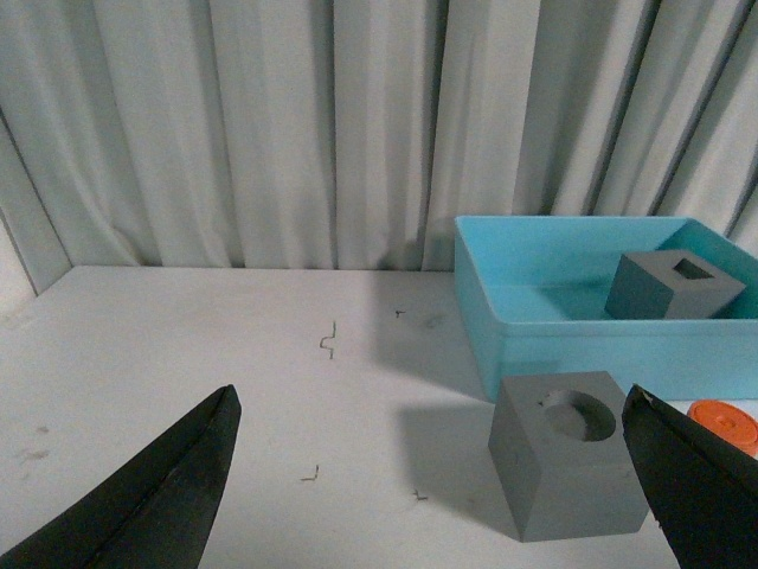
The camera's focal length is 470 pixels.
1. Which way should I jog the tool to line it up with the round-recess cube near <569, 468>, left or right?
right
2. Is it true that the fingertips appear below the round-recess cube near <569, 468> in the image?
no
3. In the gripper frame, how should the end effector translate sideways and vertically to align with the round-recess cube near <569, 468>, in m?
right by 0.113 and down by 0.178
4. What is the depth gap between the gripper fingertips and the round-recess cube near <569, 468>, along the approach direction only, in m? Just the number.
0.125
